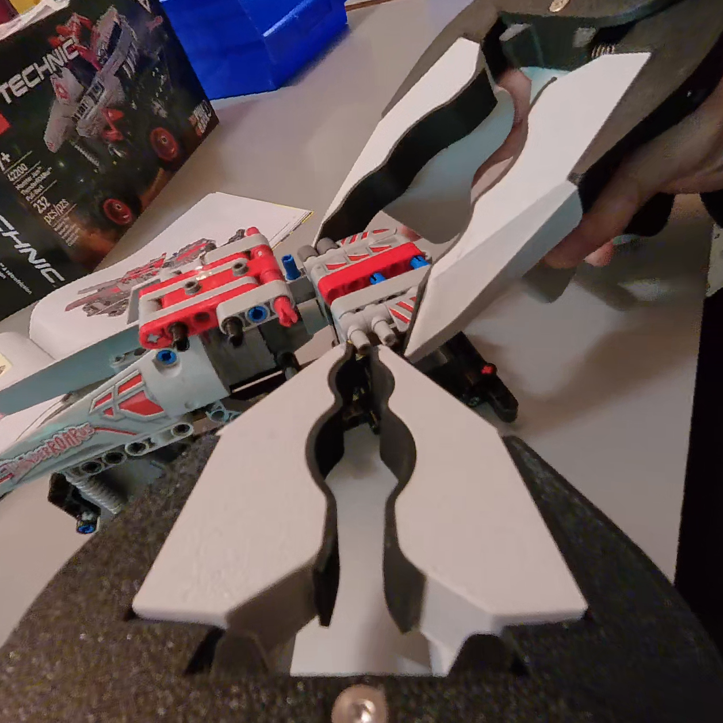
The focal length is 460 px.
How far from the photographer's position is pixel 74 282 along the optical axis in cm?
35.7

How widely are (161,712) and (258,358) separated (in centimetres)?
12.1

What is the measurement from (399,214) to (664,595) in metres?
0.171

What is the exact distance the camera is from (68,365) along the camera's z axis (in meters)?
0.166

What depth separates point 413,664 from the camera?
0.140 meters

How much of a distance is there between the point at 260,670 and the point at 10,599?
0.217 metres

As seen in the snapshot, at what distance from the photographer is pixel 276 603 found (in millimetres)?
64

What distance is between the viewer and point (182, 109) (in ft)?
1.611

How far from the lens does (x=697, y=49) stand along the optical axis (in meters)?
0.123

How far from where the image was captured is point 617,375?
18.9 centimetres

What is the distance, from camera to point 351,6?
0.695m

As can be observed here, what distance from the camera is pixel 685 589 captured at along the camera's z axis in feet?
0.479

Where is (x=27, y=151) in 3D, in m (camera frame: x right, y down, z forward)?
(-0.239, -0.148, 0.348)

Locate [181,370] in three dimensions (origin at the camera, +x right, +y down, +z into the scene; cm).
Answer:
(-5.6, 0.4, 14.5)

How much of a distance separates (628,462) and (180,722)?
165 millimetres

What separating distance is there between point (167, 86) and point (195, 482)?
0.508m

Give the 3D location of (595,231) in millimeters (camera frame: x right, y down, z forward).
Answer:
(77, -42, 157)
